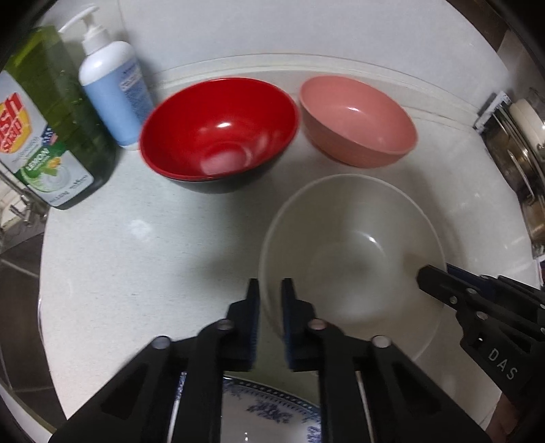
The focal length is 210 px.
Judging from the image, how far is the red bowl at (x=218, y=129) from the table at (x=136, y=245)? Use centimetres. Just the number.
13.2
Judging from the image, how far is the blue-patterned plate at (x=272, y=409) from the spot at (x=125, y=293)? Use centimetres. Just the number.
14.6
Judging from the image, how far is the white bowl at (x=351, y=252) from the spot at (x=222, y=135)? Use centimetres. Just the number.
15.6
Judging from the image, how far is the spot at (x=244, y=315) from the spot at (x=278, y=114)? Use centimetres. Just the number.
14.9
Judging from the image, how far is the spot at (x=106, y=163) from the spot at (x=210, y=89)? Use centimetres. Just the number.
13.9
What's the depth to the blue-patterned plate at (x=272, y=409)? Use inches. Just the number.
3.9
